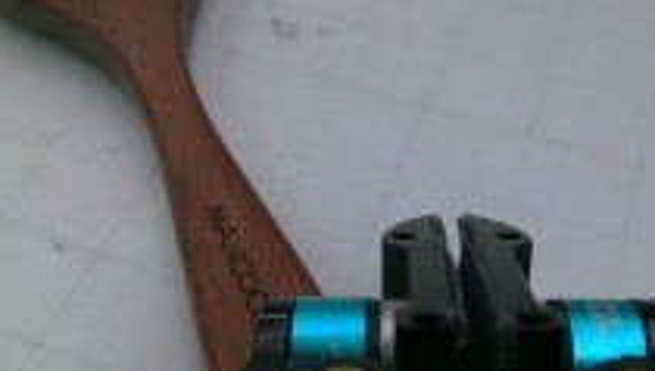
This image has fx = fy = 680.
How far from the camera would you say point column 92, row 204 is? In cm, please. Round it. Approx. 14 cm.
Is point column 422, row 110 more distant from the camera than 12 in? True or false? False.
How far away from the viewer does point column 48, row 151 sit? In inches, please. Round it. Approx. 6 in.
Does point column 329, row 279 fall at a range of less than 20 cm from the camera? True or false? True.
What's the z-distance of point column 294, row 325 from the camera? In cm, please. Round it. Approx. 8 cm.
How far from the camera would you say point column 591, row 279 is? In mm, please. Approx. 125 mm.
